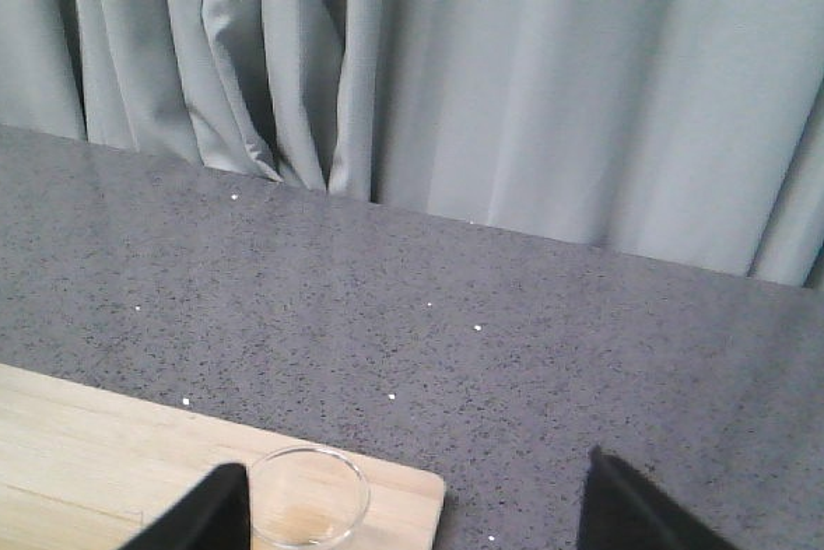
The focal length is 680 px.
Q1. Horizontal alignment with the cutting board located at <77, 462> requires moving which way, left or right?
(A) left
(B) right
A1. A

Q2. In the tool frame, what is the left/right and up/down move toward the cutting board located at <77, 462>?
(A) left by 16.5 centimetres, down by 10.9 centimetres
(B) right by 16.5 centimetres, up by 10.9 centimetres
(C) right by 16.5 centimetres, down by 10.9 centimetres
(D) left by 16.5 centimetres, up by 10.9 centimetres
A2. A

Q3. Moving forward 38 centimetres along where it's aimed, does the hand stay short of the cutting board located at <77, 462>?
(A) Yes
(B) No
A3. B

